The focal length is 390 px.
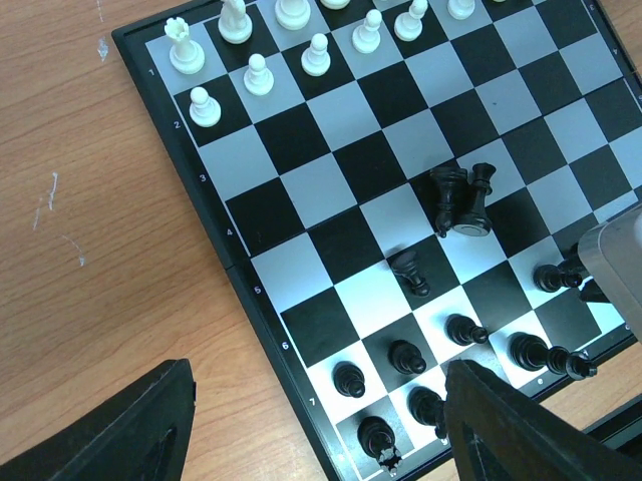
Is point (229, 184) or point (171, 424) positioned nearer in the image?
point (171, 424)

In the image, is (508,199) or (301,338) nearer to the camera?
(301,338)

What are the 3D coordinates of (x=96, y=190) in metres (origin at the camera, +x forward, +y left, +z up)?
(0.212, 0.120, 0.028)

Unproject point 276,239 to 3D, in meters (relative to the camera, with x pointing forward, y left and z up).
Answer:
(0.205, 0.021, 0.001)

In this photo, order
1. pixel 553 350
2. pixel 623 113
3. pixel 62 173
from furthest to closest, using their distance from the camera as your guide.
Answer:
pixel 623 113 → pixel 62 173 → pixel 553 350

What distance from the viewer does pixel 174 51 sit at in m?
0.201

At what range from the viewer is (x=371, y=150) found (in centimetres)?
21.5

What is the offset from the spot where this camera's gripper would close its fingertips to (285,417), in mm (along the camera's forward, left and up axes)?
(116, 18, -61)

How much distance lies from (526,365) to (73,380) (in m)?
0.236

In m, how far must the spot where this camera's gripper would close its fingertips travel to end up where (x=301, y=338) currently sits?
0.107

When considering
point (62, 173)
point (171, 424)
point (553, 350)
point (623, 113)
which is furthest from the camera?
point (623, 113)

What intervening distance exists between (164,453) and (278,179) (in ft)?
0.489

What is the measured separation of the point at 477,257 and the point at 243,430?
0.159 metres

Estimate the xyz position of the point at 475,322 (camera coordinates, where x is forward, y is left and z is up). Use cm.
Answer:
(21.2, -8.6, -4.3)

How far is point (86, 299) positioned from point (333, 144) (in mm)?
155

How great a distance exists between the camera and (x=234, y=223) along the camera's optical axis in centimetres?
20.3

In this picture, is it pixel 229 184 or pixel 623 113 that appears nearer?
pixel 229 184

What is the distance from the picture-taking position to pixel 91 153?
0.214 metres

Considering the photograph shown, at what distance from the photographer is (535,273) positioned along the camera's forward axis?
0.719 feet

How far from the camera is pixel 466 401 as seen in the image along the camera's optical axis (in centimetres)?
8.1

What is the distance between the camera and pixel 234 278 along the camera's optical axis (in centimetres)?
20.1

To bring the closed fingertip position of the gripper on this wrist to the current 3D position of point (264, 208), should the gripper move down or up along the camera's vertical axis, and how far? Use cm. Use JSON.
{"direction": "up", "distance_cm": 5.2}

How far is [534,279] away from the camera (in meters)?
0.219

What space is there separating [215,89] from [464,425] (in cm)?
19.5

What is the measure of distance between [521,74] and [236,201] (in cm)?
18.4

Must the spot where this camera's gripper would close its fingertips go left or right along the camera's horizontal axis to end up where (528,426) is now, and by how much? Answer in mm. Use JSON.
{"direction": "right", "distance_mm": 32}

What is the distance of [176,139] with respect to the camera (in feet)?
0.670
